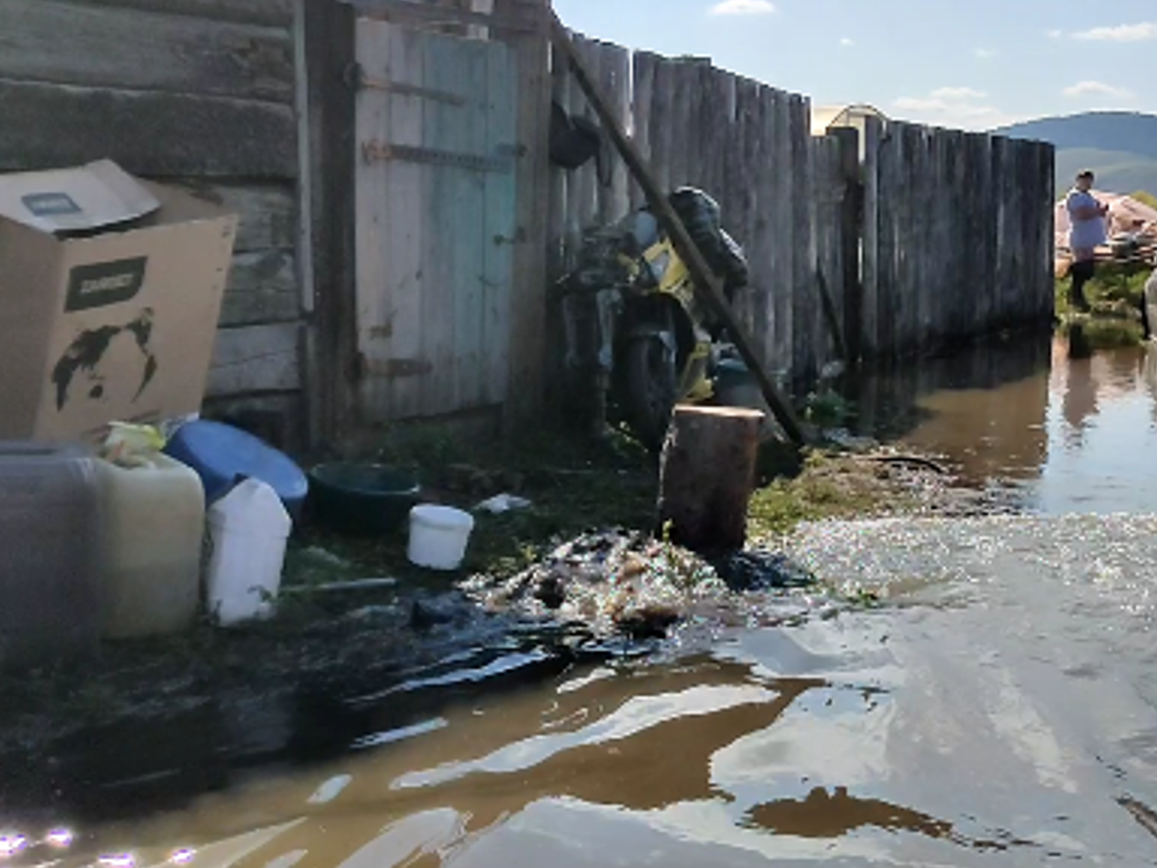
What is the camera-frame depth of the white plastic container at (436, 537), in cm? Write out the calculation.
Edge pixels: (407, 526), (474, 526)
Actual size across the view ≈ 25.6 cm
Size in the image = 474 - 407 = 67 px
Focal length ≈ 1670 px
Depth = focal length * actual size / size in the image = 1670 * 25.6 / 67 = 638.1 cm
